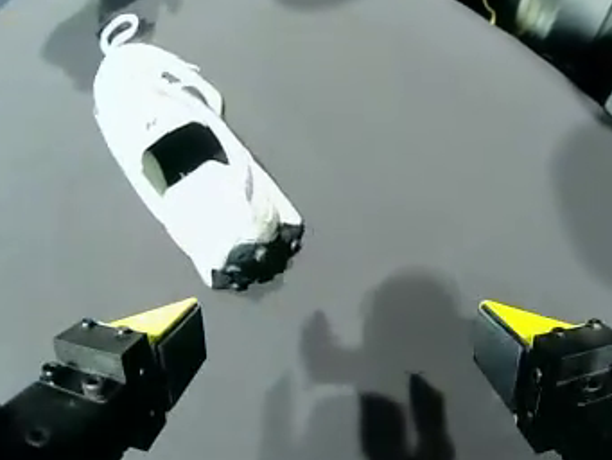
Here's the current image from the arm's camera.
In this picture, how far from the camera is the spot at (162, 99)? Answer in a sentence.
The spot at (162, 99) sits 10.0 inches from the camera.
In this picture, how far from the camera is the spot at (309, 220)? Answer in a sentence.
The spot at (309, 220) sits 12.0 inches from the camera.
In this picture, how far from the camera is the spot at (374, 58)? Answer in a sentence.
The spot at (374, 58) sits 13.6 inches from the camera.
In this picture, how far from the camera is the spot at (313, 284)? Answer in a sentence.
The spot at (313, 284) sits 11.4 inches from the camera.
In this picture, how far from the camera is the spot at (146, 457)? Answer in a sentence.
The spot at (146, 457) sits 10.4 inches from the camera.
In this picture, how far from the camera is the spot at (316, 124)? Answer in a sentence.
The spot at (316, 124) sits 13.1 inches from the camera.
